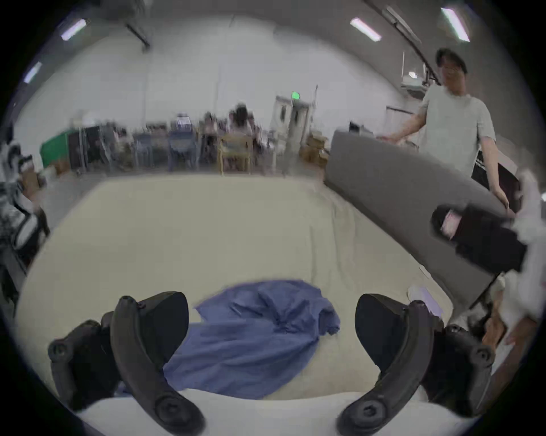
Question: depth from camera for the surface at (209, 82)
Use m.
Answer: The depth is 3.750 metres.

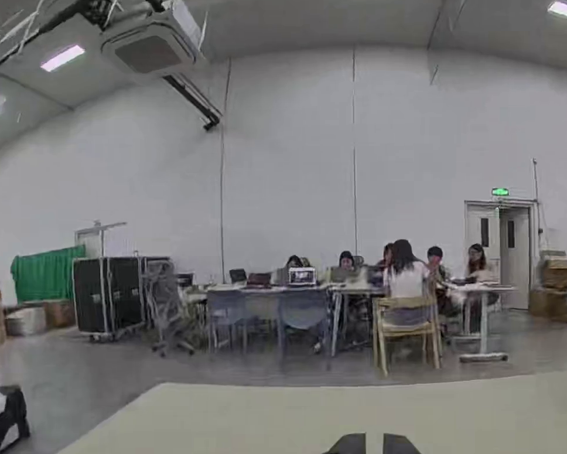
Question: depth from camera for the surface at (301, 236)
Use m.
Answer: The depth is 6.145 metres.

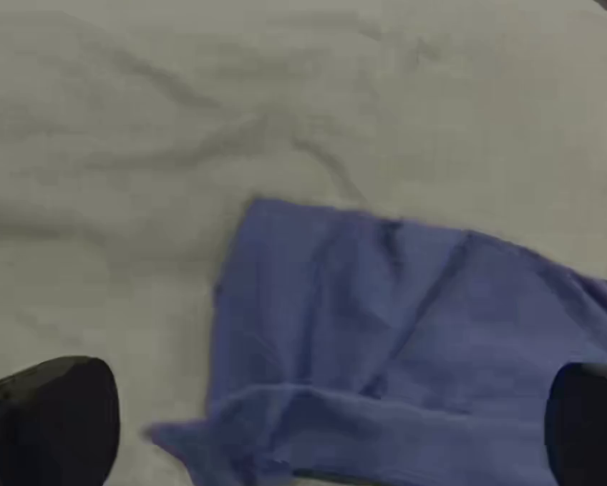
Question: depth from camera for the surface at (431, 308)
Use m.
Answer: The depth is 0.261 metres.

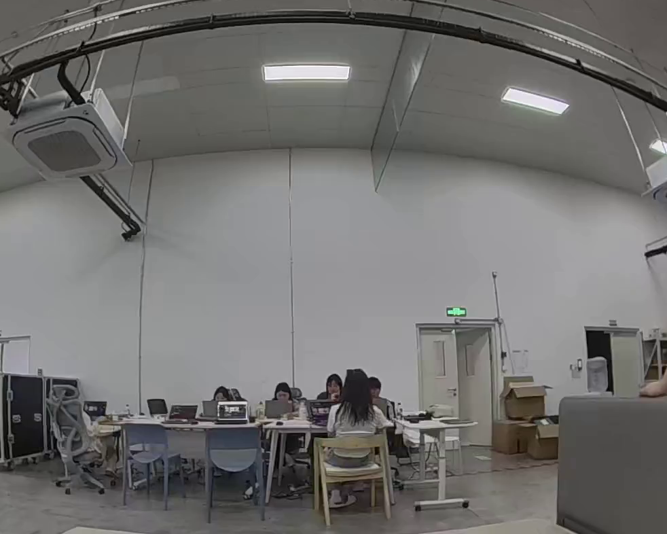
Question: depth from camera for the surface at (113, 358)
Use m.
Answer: The depth is 5.629 metres.

